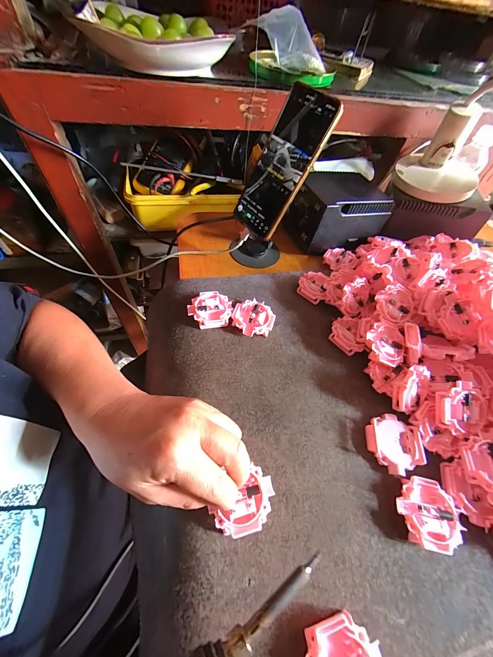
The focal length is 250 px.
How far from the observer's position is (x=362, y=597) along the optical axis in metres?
0.197

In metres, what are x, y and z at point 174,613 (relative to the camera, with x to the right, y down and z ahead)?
(-0.052, 0.207, 0.185)

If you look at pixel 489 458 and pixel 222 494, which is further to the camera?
pixel 489 458

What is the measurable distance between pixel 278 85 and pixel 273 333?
13.89 inches

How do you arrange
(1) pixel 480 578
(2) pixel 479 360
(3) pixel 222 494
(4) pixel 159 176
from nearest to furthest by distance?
(3) pixel 222 494 < (1) pixel 480 578 < (2) pixel 479 360 < (4) pixel 159 176

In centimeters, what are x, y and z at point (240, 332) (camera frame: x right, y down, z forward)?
(-0.7, 0.4, 31.9)

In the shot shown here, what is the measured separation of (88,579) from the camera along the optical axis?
9.82 inches

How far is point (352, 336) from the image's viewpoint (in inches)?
12.55

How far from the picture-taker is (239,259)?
407 mm

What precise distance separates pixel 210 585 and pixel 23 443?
0.194m

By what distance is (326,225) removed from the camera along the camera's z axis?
0.382 m

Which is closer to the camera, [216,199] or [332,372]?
[332,372]

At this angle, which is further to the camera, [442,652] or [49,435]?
[49,435]

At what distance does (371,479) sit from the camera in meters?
0.243

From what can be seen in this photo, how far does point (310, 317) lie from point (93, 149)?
59.2cm

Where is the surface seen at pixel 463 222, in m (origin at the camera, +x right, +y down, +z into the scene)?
(0.359, -0.176, 0.418)

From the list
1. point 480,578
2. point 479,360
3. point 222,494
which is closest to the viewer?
point 222,494

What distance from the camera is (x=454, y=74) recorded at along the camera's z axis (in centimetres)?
52.2

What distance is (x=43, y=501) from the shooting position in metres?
0.237

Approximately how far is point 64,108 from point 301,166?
313 millimetres

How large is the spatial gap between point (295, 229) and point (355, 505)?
15.47 inches

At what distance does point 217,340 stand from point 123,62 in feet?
1.179

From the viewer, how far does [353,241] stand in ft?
1.426
